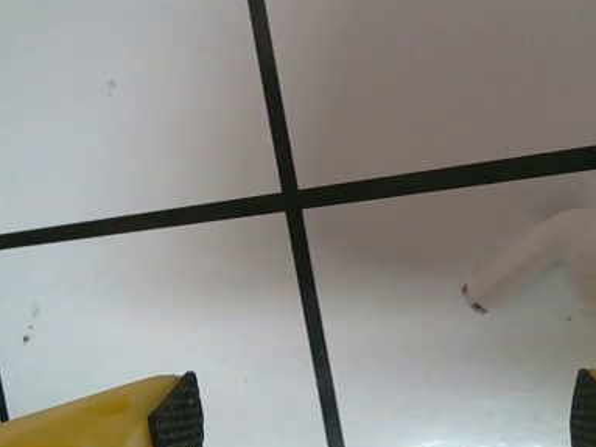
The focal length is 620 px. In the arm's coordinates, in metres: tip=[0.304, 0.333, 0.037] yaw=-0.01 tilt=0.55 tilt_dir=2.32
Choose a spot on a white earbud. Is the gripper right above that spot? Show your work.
White earbud: at (582, 273)
Where the gripper would land: (436, 349)
Error right in the picture: about 0.026 m
Error up in the picture: about 0.016 m
Picture right, in the arm's axes = (cos(yaw), sin(yaw)) = (cos(-0.01), sin(-0.01)) = (1.000, -0.010)
Picture up, in the arm's axes = (-sin(yaw), cos(yaw)) = (0.010, 1.000)
Move = error right * picture right + error up * picture up = 0.026 * (1.000, -0.010) + 0.016 * (0.010, 1.000) = (0.026, 0.016) m
Target = tip + move = (0.304, 0.333) + (0.026, 0.016) = (0.330, 0.349) m
Distance to move = sqrt(0.026^2 + 0.016^2) = 0.031 m
Lined up (within 0.02 m)? 0.031 >= 0.02, so no
